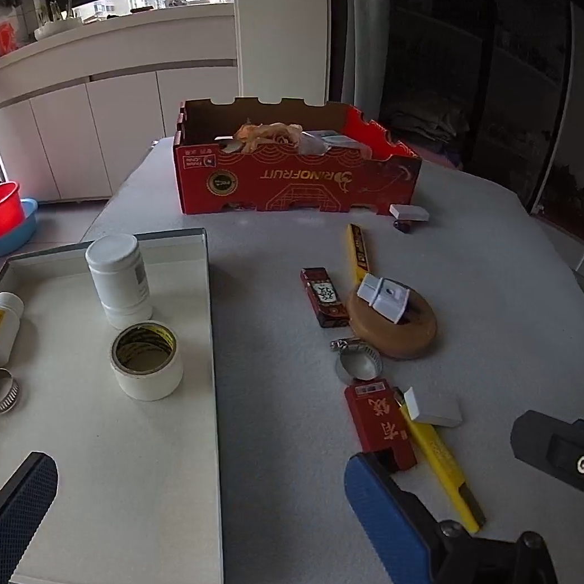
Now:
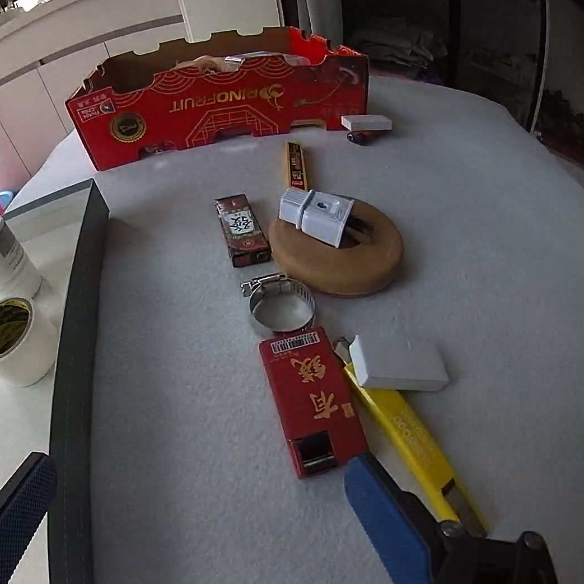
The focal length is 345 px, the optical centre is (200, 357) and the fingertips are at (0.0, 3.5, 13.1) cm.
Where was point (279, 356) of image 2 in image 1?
[360, 397]
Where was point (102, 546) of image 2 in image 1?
[233, 534]
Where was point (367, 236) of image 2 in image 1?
[415, 317]
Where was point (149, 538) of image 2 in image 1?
[268, 527]
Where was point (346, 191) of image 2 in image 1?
[397, 276]
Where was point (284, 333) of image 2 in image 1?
[363, 381]
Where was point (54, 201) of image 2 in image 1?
[166, 238]
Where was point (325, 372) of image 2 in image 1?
[389, 410]
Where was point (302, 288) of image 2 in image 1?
[372, 350]
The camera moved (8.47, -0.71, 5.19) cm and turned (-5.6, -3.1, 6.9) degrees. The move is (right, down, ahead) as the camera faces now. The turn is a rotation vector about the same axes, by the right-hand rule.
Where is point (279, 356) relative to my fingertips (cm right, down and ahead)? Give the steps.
Same point in image 1: (360, 397)
Lens distortion: too large to triangulate
Depth by eye ≈ 15.8 cm
Right of the camera = (x − centre x) × depth ÷ focal length = (279 − 200) × 15.8 ÷ 345 = 3.6 cm
Down from the camera = (y − centre y) × depth ÷ focal length = (356 − 357) × 15.8 ÷ 345 = 0.0 cm
From the fingertips = (right, down, depth) − fingertips = (3.6, 0.0, 15.8) − (0.0, 3.5, 13.1) = (3.6, -3.5, 2.7) cm
Between the fingers? no
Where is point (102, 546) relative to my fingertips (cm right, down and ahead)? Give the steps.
Same point in image 1: (233, 534)
Lens distortion: too large to triangulate
Depth by eye ≈ 13.8 cm
Right of the camera ≈ -4.5 cm
Down from the camera ≈ 8.8 cm
From the fingertips = (right, down, depth) − fingertips = (-4.5, 8.8, 13.8) − (0.0, 3.5, 13.1) = (-4.5, 5.3, 0.7) cm
Between the fingers? no
